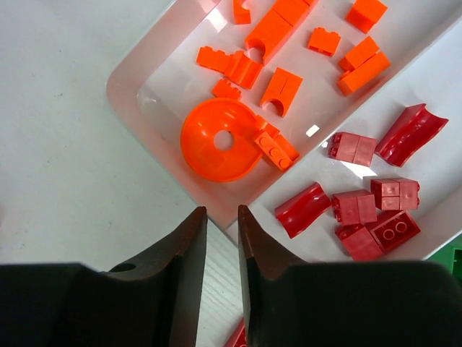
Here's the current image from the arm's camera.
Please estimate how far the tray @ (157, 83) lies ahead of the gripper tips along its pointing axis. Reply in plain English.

The axial distance from the jaws to the tray is 77 millimetres.

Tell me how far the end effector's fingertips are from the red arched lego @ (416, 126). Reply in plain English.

The red arched lego @ (416, 126) sits 118 millimetres from the gripper's fingertips.

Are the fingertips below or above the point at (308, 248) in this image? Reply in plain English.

In the image, the fingertips are above the point at (308, 248).

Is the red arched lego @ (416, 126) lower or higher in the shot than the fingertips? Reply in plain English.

The red arched lego @ (416, 126) is higher in the shot.

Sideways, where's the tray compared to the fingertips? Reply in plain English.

The off-center distance of the tray from the gripper centerline is 41 millimetres to the left.

